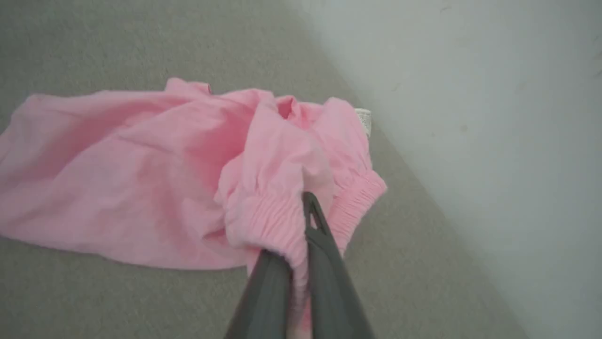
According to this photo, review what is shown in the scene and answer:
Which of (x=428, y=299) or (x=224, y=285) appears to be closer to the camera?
(x=224, y=285)

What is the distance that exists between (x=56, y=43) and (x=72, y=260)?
0.204 meters

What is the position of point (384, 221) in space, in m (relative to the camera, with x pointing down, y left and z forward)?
(0.062, -0.100, 0.273)

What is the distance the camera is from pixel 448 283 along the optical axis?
10.85 inches

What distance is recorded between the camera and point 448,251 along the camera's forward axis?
29.9 cm

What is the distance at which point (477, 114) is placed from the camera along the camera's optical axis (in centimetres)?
33.1

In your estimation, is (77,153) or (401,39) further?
(401,39)

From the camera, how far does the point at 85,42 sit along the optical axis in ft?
0.717

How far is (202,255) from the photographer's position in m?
0.181

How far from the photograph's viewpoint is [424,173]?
0.439 metres

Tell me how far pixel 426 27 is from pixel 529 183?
0.268 metres

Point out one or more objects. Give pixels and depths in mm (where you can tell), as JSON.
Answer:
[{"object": "gathered waistband", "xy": [263, 221]}, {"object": "small white label", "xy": [363, 120]}, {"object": "garment", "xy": [141, 173], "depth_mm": 174}, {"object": "wall", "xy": [470, 94], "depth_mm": 326}]

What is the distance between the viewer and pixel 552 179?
0.966 ft

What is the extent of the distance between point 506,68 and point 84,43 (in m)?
0.477

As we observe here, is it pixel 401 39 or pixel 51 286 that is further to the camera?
pixel 401 39

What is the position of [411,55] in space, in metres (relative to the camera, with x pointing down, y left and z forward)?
(-0.179, -0.177, 0.364)

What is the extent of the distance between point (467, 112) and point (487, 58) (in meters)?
0.077

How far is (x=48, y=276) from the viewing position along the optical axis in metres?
0.153
